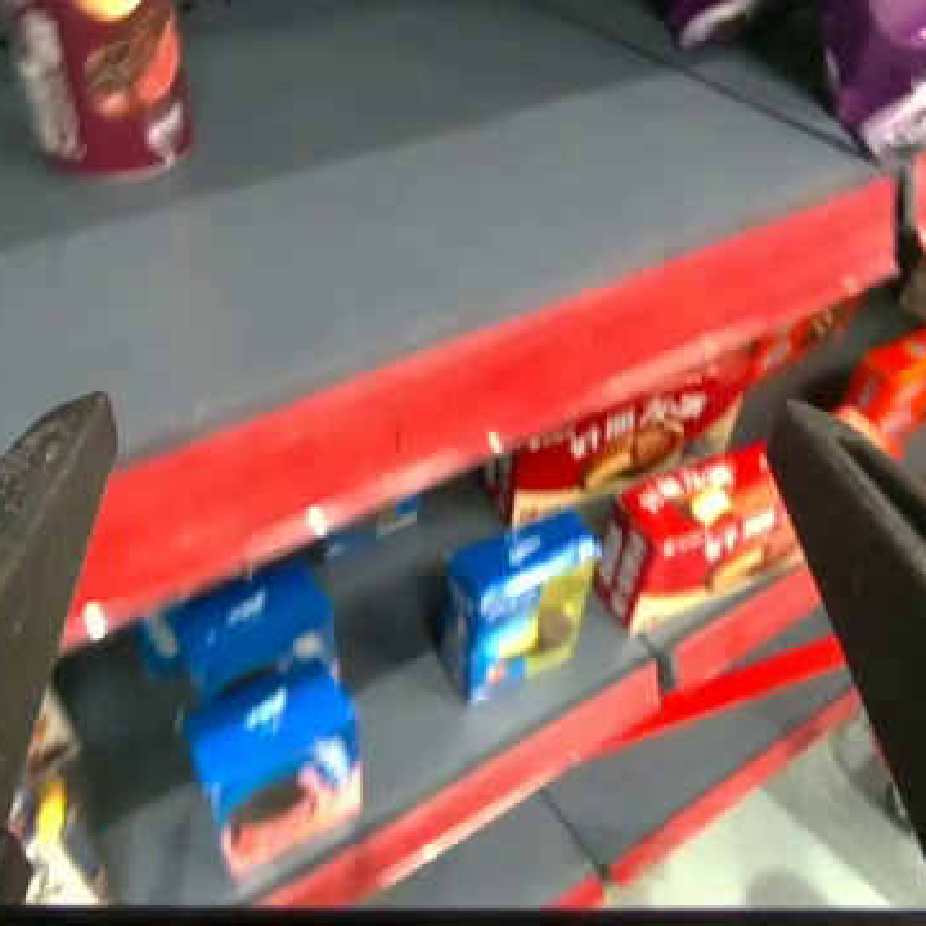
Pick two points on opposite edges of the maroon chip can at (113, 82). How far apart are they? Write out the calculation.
Physical span ≈ 5.8 cm
Opposite edges: (26, 94), (181, 74)
Span in the image = √((181 − 26)² + (94 − 74)²) = 156 px
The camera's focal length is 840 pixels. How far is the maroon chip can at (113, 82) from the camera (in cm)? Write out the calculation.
Depth = focal length × physical span / span in the image = 840 × 5.8 / 156 = 31.2 cm
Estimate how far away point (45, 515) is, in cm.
9.8
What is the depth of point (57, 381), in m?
0.249
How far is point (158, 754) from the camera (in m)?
0.560
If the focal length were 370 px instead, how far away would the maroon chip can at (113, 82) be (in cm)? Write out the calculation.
Depth = focal length × physical span / span in the image = 370 × 5.8 / 156 = 13.8 cm
